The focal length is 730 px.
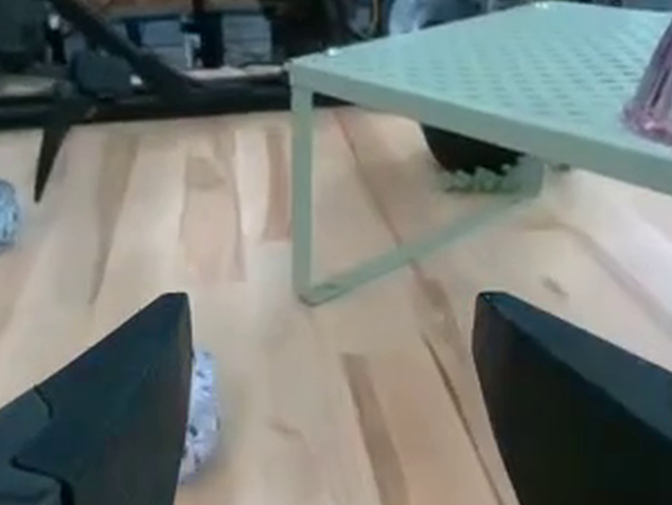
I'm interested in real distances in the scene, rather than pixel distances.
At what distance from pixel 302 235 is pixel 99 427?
0.33 meters

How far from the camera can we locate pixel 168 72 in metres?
0.70

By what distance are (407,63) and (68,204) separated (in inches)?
12.30

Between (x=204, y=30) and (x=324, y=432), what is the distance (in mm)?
1581

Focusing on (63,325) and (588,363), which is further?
(63,325)

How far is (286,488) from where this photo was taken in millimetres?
293

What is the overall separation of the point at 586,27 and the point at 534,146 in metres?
0.17

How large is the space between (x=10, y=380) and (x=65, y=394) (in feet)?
1.04

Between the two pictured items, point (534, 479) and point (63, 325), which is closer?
point (534, 479)

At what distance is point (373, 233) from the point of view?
0.49 m

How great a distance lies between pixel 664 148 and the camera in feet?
0.77

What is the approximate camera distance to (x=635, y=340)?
377 millimetres

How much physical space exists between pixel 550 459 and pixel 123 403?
0.05 meters

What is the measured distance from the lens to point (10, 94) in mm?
723

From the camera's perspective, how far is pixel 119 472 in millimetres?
70

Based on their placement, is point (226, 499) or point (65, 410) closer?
point (65, 410)

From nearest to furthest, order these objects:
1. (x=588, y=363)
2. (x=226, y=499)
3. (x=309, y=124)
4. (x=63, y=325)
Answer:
(x=588, y=363)
(x=226, y=499)
(x=309, y=124)
(x=63, y=325)

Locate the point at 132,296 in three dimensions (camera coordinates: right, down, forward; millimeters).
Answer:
(-119, 25, 420)

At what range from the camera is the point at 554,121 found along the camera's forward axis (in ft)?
0.86

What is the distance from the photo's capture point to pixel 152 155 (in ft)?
2.06

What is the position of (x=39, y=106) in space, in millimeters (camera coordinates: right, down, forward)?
(-300, -148, 706)

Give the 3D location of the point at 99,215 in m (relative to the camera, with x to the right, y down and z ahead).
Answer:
(-0.172, -0.027, 0.517)

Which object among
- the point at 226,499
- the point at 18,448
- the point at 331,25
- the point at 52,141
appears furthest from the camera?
the point at 331,25
